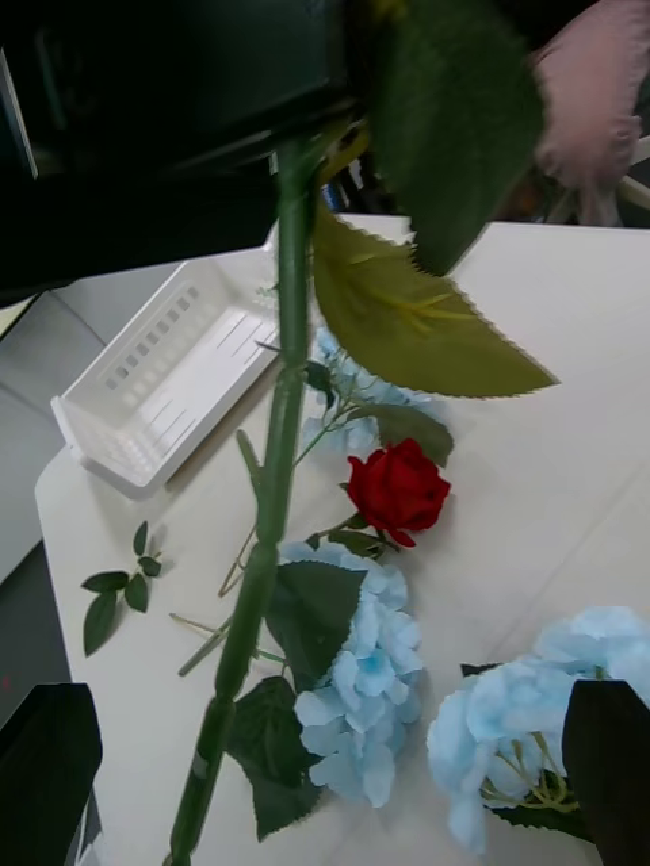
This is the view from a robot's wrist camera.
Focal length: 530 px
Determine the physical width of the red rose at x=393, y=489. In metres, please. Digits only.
0.073
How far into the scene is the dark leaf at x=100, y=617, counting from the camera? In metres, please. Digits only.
0.618
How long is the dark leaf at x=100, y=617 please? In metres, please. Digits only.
0.068
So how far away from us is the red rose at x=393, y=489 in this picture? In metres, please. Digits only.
0.415
